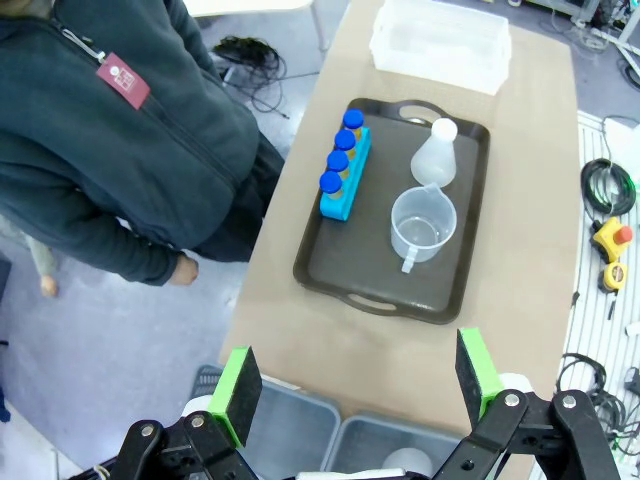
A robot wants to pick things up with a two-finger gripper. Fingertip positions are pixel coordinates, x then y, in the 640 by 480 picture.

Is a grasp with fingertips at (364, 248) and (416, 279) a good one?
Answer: No

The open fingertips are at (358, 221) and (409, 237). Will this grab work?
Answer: No

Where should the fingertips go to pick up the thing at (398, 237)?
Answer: [[385, 242], [438, 255]]

